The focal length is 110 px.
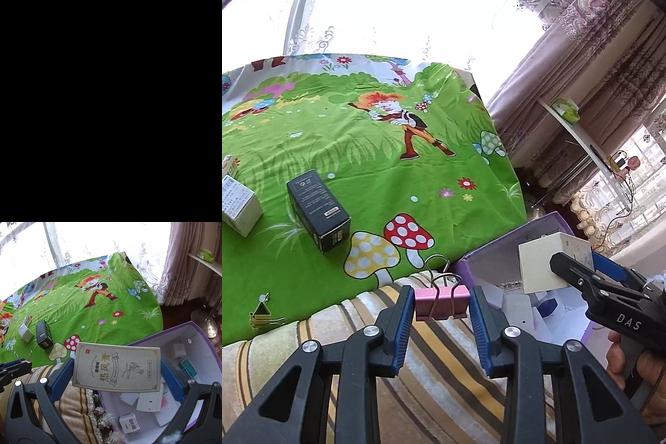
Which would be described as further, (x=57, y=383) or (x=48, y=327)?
(x=48, y=327)

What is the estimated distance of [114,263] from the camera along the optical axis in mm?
445

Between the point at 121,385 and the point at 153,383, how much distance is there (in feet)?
0.111

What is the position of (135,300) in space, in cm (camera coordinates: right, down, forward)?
(7.6, -10.3, 31.5)

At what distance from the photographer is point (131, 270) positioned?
0.332 m

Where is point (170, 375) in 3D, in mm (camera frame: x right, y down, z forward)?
(54, 41, 81)

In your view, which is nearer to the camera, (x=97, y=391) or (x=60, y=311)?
(x=97, y=391)

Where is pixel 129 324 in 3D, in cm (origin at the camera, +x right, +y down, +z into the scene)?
(4.9, -2.3, 27.8)

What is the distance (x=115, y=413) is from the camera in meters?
0.212

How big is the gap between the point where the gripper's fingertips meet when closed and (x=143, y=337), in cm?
14.0

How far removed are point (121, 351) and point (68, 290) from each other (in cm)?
45.7

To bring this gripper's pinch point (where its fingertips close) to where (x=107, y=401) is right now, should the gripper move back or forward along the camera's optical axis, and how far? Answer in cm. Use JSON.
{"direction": "forward", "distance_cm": 7.0}

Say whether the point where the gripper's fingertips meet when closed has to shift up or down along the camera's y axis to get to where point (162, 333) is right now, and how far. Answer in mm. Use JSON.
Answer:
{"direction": "up", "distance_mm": 28}

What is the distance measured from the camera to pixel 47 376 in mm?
170

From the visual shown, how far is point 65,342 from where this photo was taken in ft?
0.901

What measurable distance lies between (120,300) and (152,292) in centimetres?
11.2

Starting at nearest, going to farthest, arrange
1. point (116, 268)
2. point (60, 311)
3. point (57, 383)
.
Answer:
point (57, 383)
point (60, 311)
point (116, 268)

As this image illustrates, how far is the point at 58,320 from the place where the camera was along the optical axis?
330 millimetres

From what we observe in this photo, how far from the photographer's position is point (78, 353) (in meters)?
0.111

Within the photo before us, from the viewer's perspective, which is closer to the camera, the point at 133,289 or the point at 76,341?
the point at 76,341

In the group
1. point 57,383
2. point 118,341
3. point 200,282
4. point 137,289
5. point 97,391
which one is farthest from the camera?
point 200,282

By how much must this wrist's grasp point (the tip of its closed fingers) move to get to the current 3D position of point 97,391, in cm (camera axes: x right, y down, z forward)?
(-3.9, 9.1, 6.3)

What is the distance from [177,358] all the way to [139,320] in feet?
0.619

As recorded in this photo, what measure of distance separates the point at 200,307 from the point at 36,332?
5.585 ft

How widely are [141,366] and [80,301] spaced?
337 millimetres

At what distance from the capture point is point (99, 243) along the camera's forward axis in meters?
0.518

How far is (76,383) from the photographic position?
3.81 inches
